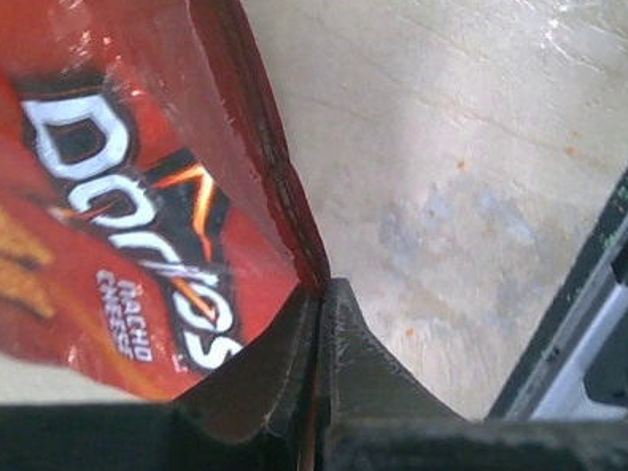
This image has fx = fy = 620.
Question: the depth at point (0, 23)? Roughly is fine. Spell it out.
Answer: eighteen centimetres

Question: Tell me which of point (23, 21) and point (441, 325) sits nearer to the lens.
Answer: point (23, 21)

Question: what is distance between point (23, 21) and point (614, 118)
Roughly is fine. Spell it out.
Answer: nineteen centimetres

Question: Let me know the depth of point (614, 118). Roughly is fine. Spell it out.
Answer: twenty-one centimetres

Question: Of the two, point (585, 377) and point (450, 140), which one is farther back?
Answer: point (585, 377)

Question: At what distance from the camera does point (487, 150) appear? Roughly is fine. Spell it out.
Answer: twenty-two centimetres

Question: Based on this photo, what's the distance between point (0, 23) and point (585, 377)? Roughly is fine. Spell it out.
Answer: twenty-eight centimetres

